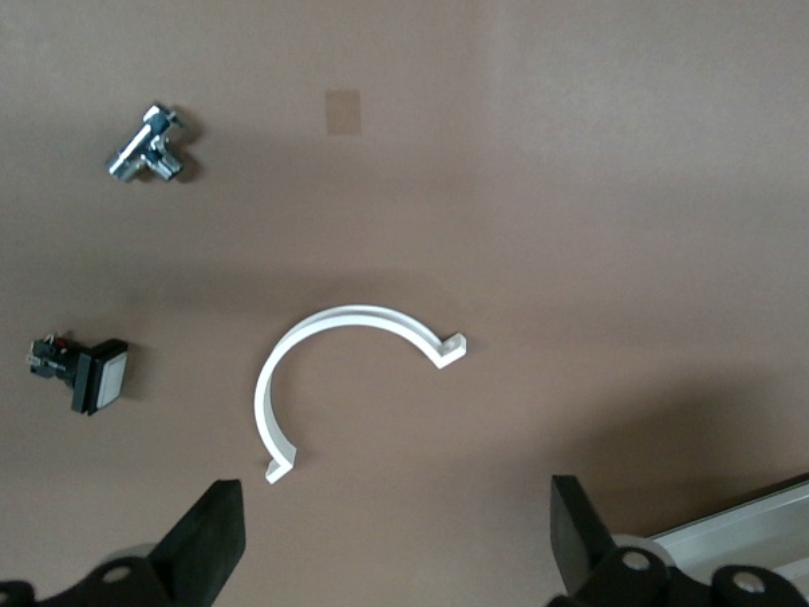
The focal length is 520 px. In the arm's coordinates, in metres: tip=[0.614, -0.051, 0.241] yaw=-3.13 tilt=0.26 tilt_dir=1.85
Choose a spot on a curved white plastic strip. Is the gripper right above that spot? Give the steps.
Curved white plastic strip: at (389, 319)
Going straight down, the gripper lands at: (395, 265)
Error right in the image ≈ -0.007 m
Error up in the image ≈ -0.038 m
Image right, in the arm's axes = (cos(yaw), sin(yaw)) = (cos(-3.13), sin(-3.13)) = (-1.000, -0.012)
Image up, in the arm's axes = (-sin(yaw), cos(yaw)) = (0.012, -1.000)
Move = error right × image right + error up × image up = -0.007 × (-1.000, -0.012) + (-0.038) × (0.012, -1.000) = (0.007, 0.038) m
Target = tip + move = (0.614, -0.051) + (0.007, 0.038) = (0.621, -0.013) m
Length of the move = √(0.007² + 0.038²) = 0.039 m
Lined up (within 0.02 m)? 0.039 ≥ 0.02, so no
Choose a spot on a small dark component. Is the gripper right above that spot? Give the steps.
Small dark component: at (90, 371)
Going straight down, the gripper lands at: (395, 265)
Error right in the image ≈ -0.222 m
Error up in the image ≈ -0.059 m
Image right, in the arm's axes = (cos(yaw), sin(yaw)) = (cos(-3.13), sin(-3.13)) = (-1.000, -0.012)
Image up, in the arm's axes = (-sin(yaw), cos(yaw)) = (0.012, -1.000)
Move = error right × image right + error up × image up = -0.222 × (-1.000, -0.012) + (-0.059) × (0.012, -1.000) = (0.221, 0.062) m
Target = tip + move = (0.614, -0.051) + (0.221, 0.062) = (0.835, 0.011) m
Length of the move = √(0.221² + 0.062²) = 0.230 m
Lined up (within 0.02 m)? 0.230 ≥ 0.02, so no
